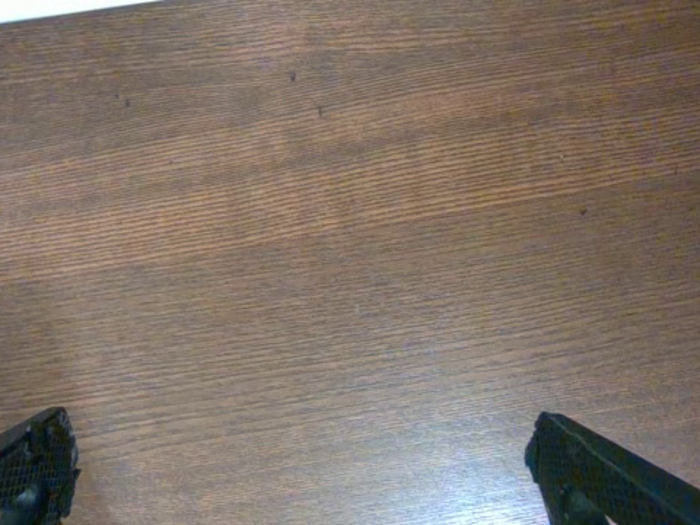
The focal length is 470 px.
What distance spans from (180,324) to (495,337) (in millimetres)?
178

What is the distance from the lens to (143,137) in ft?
0.850

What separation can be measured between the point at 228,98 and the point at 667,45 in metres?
0.261

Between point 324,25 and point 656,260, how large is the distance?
23.6 cm

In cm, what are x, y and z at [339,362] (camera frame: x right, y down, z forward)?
(-0.7, 5.6, 26.6)

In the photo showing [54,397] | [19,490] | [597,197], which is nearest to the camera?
[19,490]

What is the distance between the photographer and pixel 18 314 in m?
0.246

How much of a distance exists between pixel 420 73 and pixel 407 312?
139 mm

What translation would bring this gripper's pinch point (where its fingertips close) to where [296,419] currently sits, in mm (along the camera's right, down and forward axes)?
(-20, 53, 167)

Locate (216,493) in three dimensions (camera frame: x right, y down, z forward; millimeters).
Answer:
(-74, 128, 255)

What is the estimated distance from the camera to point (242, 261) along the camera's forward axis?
263 millimetres

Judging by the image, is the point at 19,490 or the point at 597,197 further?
the point at 597,197

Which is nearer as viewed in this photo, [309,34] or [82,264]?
[82,264]

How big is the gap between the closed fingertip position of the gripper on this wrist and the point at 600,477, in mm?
52

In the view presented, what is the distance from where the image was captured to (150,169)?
25.9 cm

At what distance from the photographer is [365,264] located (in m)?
0.271

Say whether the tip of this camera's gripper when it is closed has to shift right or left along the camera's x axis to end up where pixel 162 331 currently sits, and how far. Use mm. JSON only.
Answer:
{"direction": "left", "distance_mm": 95}

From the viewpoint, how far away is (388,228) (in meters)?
0.273

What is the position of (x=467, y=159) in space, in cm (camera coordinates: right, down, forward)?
(6.7, -5.9, 28.0)

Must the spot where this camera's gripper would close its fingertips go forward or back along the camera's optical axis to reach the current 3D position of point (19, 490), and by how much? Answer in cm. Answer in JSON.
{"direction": "back", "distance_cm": 2.2}

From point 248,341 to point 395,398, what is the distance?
0.088 m

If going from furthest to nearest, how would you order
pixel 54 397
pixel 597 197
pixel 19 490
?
pixel 597 197 → pixel 54 397 → pixel 19 490

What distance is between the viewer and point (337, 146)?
0.272 meters

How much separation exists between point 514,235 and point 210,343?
0.600 ft

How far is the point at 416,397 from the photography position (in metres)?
0.270

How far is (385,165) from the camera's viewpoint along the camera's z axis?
0.901 feet
